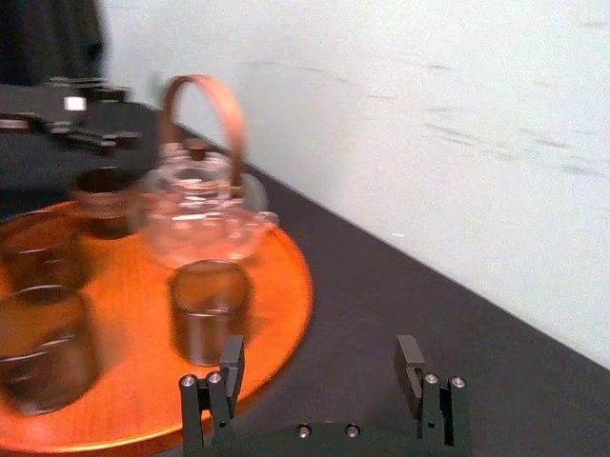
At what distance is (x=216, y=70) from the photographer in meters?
0.658

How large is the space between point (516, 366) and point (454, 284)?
0.384ft

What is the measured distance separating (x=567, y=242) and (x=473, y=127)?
14.7 cm

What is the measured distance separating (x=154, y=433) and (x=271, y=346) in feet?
0.382

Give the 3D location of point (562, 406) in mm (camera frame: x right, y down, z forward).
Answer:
(221, 149, 322)

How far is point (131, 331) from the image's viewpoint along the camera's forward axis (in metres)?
0.319

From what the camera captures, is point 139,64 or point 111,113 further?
point 139,64

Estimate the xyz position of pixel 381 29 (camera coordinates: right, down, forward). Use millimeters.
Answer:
(85, -236, 428)

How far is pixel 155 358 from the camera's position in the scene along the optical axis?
300 millimetres

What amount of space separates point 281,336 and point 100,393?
0.477 ft

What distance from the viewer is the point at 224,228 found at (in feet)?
1.208

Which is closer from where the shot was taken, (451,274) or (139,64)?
(451,274)

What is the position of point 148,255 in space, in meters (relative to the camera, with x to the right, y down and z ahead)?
(-0.173, 0.023, 0.406)

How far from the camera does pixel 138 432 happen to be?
0.250m

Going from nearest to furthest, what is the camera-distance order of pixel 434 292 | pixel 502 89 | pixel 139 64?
pixel 502 89, pixel 434 292, pixel 139 64

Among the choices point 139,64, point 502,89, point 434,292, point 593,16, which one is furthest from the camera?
point 139,64

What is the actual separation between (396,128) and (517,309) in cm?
25.1

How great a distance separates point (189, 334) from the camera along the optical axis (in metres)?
0.279

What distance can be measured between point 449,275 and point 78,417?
40.0 cm

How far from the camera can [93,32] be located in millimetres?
930

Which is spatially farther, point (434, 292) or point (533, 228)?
point (434, 292)

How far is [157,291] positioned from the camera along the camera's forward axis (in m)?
0.363

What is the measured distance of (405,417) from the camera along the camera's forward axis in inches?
11.49
